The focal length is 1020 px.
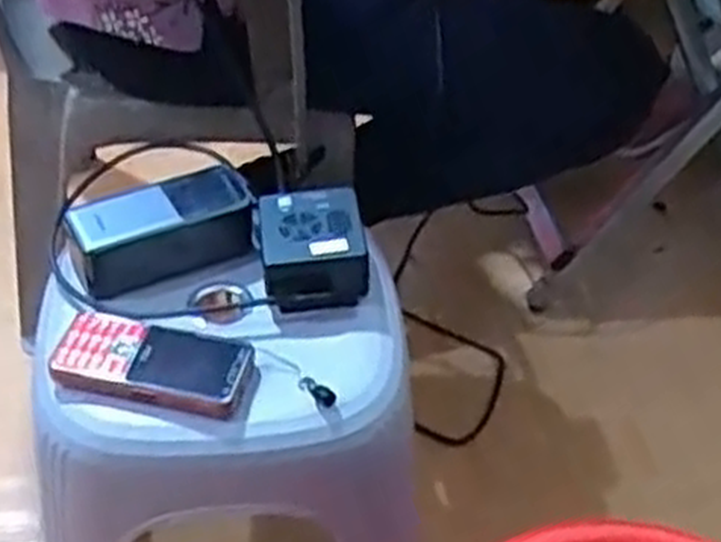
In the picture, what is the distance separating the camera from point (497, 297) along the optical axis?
4.107 feet

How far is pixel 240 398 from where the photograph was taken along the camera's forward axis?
65.7 centimetres

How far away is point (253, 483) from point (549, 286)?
59.2 centimetres

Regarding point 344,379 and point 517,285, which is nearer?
point 344,379

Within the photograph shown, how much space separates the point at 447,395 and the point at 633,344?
23.8 cm

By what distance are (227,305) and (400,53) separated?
29.4 cm

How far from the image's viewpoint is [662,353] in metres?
1.148

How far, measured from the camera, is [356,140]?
94.0 centimetres

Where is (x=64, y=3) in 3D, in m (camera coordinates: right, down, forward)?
(-0.256, -0.231, 0.869)

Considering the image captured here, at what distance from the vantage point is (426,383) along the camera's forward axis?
3.490 feet

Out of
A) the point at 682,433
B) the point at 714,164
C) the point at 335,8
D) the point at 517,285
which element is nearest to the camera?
the point at 335,8

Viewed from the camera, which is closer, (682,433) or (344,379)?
(344,379)

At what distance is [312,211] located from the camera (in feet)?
2.386

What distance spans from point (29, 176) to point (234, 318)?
0.290 m

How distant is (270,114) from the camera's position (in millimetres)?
889

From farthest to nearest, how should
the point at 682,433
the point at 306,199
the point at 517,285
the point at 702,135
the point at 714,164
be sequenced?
the point at 714,164, the point at 517,285, the point at 682,433, the point at 702,135, the point at 306,199

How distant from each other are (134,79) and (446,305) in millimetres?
510

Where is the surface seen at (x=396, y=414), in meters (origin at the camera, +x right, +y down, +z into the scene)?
(0.023, 0.094, 0.679)

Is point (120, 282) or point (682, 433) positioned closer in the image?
point (120, 282)

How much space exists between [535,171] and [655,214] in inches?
14.57

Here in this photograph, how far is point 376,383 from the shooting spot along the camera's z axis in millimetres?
684

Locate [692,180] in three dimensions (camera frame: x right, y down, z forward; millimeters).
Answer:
(430, -117, 1345)

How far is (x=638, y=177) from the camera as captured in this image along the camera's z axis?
1077mm
